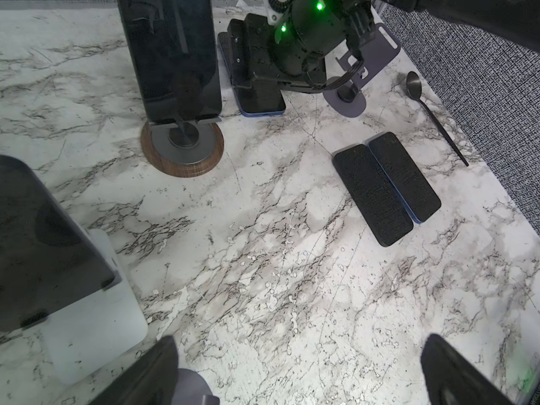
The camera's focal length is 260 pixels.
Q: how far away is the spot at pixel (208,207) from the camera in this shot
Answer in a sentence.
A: Along the camera's viewing axis, the spot at pixel (208,207) is 318 millimeters out.
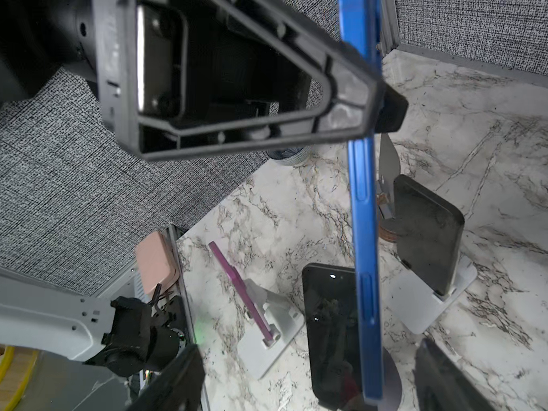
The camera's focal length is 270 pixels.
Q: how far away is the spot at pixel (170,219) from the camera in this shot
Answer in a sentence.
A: Along the camera's viewing axis, the spot at pixel (170,219) is 730 millimeters out.
